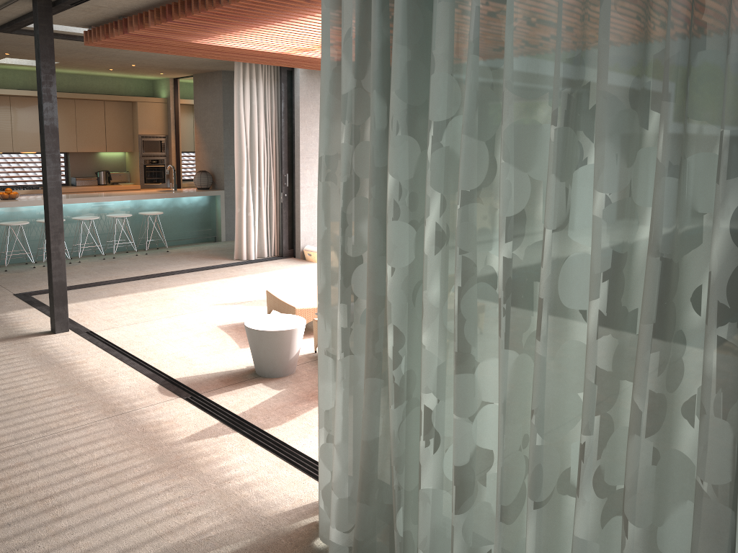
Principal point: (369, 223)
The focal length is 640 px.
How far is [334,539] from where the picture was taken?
8.62ft

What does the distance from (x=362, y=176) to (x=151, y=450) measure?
219 centimetres

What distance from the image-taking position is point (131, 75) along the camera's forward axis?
11795 millimetres

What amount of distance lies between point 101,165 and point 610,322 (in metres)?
12.1

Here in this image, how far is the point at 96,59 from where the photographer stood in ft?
31.2

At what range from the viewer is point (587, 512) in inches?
72.2

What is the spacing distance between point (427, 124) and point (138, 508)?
230 centimetres

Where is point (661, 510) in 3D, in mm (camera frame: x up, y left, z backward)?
(-788, -802, -1743)

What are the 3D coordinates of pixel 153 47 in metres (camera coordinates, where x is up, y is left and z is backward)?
(1.91, 2.35, -6.95)

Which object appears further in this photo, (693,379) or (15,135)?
(15,135)

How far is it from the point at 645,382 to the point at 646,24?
0.94m

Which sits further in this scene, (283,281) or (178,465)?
(283,281)

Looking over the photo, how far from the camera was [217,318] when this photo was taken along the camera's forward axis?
641 cm

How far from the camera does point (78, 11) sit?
5957mm

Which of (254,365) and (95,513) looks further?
(254,365)

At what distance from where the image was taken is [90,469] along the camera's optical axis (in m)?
3.41

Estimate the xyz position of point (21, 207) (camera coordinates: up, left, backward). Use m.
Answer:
(0.23, 4.94, -9.06)

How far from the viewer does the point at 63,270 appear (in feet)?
19.0

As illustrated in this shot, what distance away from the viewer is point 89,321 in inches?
247

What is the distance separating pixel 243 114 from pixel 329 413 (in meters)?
7.13

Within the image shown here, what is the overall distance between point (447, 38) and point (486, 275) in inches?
31.6

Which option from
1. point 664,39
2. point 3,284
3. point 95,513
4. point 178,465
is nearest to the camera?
point 664,39

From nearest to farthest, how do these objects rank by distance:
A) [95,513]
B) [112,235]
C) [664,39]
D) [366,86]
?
[664,39] < [366,86] < [95,513] < [112,235]
